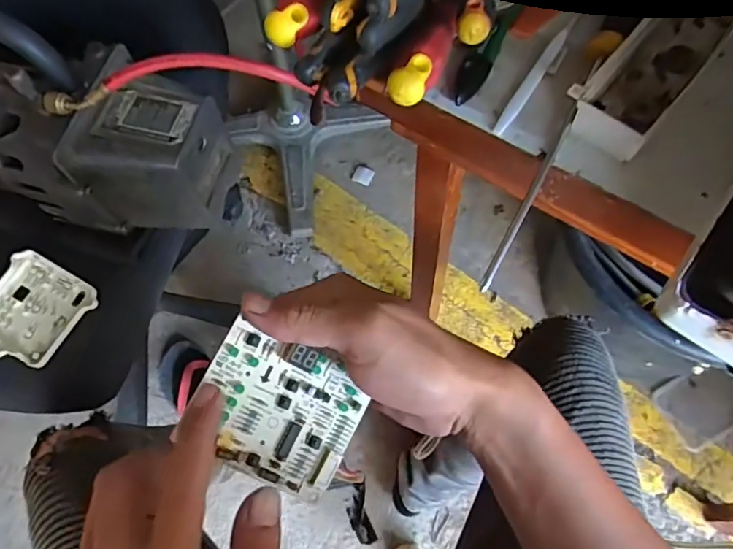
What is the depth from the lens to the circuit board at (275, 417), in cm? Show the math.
Opposite edges: (203, 375), (349, 443)
Real size parallel to the image plane: about 8.7 cm
Size in pixels = sqrt((349 - 203)^2 + (443 - 375)^2) = 161 px
Focal length: about 540 px
Depth = focal length * real size / size in pixels = 540 * 8.7 / 161 = 29.2 cm
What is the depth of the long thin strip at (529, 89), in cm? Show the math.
Opposite edges: (568, 28), (494, 135)
Real size parallel to the image plane: about 9.6 cm
Size in pixels = sqrt((568 - 494)^2 + (135 - 28)^2) = 130 px
Depth = focal length * real size / size in pixels = 540 * 9.6 / 130 = 39.9 cm
